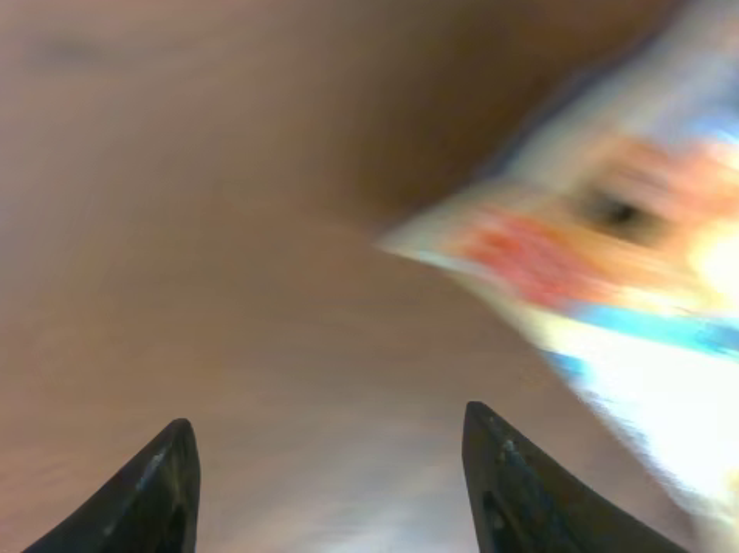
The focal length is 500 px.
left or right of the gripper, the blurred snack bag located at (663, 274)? Right
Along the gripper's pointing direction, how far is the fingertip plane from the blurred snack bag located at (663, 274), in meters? 0.078m
